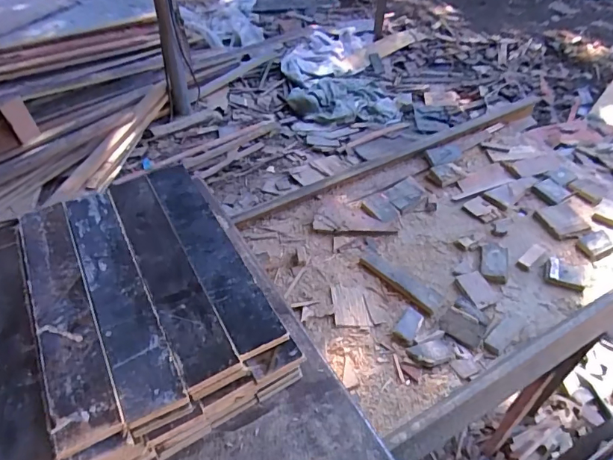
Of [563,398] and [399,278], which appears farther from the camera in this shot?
[563,398]

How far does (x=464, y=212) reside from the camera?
0.943 meters

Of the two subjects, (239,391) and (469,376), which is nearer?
(239,391)

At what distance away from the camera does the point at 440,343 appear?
0.715m

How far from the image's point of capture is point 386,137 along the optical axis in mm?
2255

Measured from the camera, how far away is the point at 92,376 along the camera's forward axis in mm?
486

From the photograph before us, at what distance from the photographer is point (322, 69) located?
105.32 inches

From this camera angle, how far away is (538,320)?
29.98 inches

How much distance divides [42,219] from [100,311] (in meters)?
0.196

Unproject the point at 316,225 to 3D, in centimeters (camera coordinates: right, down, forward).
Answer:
(2.0, -0.9, 89.6)

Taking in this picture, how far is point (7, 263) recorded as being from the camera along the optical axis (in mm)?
592

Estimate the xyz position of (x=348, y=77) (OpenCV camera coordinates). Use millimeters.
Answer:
(236, -865, 2630)

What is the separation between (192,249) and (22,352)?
0.231 meters

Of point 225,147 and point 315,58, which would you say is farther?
point 315,58

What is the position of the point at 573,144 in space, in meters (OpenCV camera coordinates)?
(1.215, -0.389, 2.143)

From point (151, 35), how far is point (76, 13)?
43.7 centimetres

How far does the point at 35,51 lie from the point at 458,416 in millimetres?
2140

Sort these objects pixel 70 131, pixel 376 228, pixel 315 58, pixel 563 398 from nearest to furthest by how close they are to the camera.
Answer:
pixel 376 228, pixel 563 398, pixel 70 131, pixel 315 58

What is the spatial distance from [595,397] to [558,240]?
0.551 metres

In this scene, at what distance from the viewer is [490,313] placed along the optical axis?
765 mm

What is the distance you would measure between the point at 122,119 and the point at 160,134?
173mm

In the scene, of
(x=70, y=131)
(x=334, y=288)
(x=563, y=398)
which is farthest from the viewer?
(x=70, y=131)

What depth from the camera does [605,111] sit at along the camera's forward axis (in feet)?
7.907
